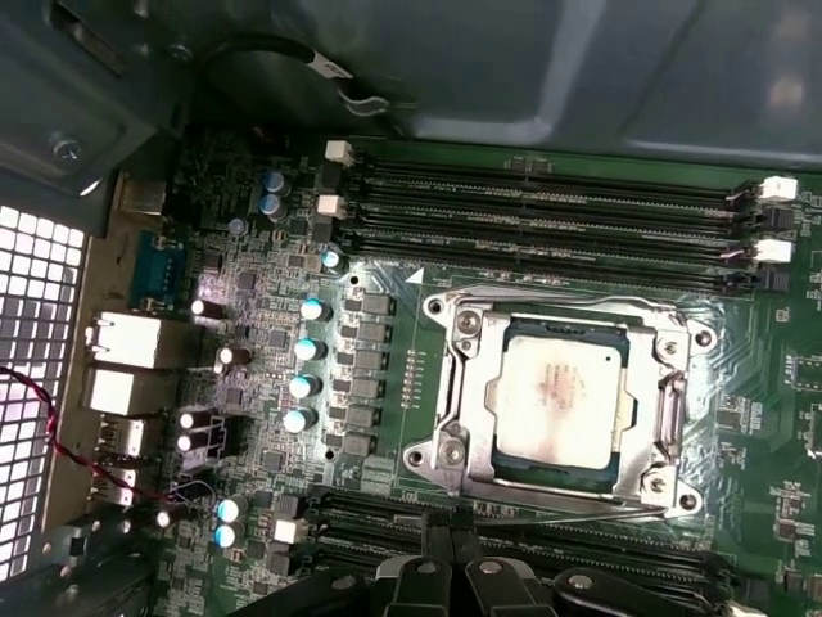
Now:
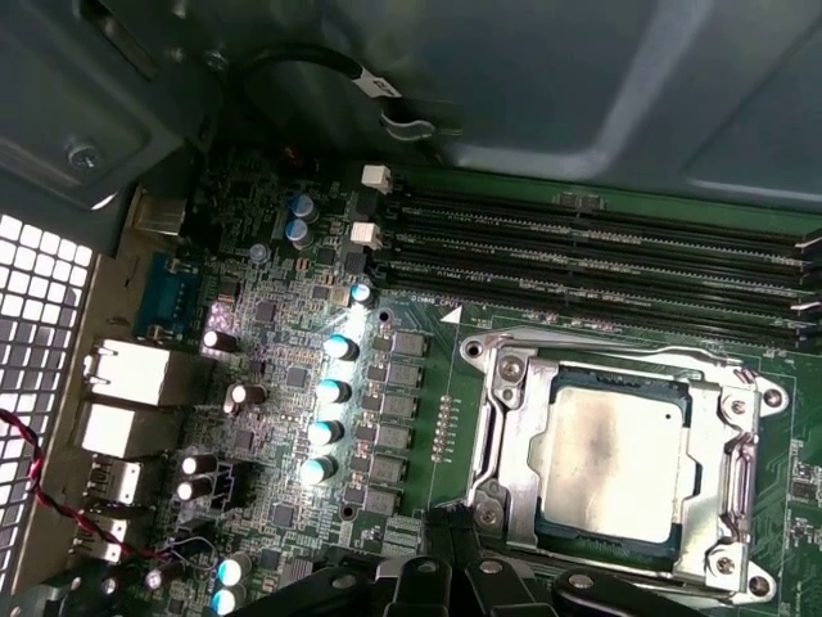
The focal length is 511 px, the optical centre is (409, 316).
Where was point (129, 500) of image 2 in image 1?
[135, 453]
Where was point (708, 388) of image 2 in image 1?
[644, 332]
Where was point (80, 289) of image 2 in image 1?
[76, 268]
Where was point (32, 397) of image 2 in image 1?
[43, 365]
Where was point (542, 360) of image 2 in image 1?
[496, 313]
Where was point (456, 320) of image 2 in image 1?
[419, 281]
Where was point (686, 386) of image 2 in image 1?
[625, 331]
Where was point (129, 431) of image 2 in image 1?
[130, 392]
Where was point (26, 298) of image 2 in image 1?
[29, 279]
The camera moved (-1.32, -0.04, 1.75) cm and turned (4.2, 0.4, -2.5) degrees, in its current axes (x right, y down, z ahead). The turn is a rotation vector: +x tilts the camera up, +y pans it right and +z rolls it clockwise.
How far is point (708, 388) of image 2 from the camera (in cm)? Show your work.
Same point in image 1: (644, 332)
Lens distortion: small
Without the rotation = (644, 332) rotated by (-4.2, -0.4, 2.5) degrees = (639, 380)
Parallax in x = 639 - 708 = -69 px
Pixels from centre = 639 - 409 = 230 px
Depth = (focal length * move right - pixels from centre * move ahead) / parallax = (511 * (-1.32) - 230 * 1.75) / (-69) = (-674.52 - 402.5) / (-69) = -1077.02 / (-69) = 15.6 cm
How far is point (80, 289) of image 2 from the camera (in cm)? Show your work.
Same point in image 1: (76, 268)
Lens distortion: small
Without the rotation = (76, 268) rotated by (-4.2, -0.4, 2.5) degrees = (74, 291)
Parallax in x = 74 - 80 = -6 px, too small to triangulate
Depth by eye: about 14.9 cm
